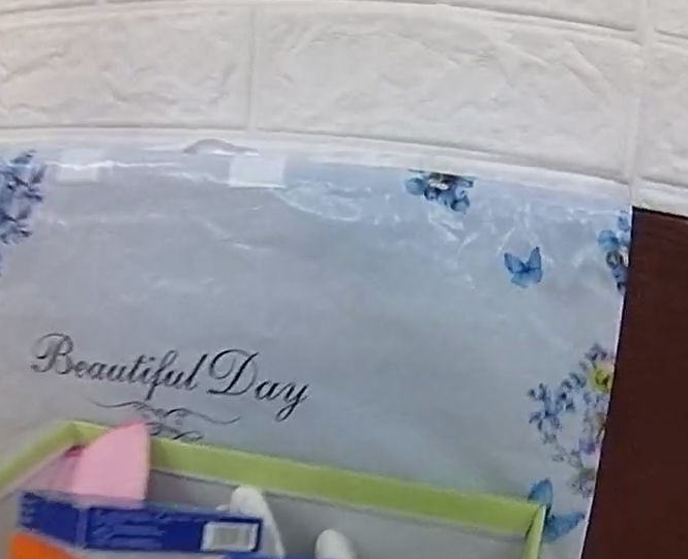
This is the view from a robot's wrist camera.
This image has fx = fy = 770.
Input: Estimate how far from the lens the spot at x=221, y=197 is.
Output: 39.0cm.
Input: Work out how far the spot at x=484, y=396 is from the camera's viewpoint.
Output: 37.0cm.
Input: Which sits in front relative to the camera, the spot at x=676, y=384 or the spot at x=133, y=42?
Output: The spot at x=676, y=384.
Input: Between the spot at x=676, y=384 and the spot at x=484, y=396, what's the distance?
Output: 9.6cm.
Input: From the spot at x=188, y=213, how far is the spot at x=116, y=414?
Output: 12.7cm.
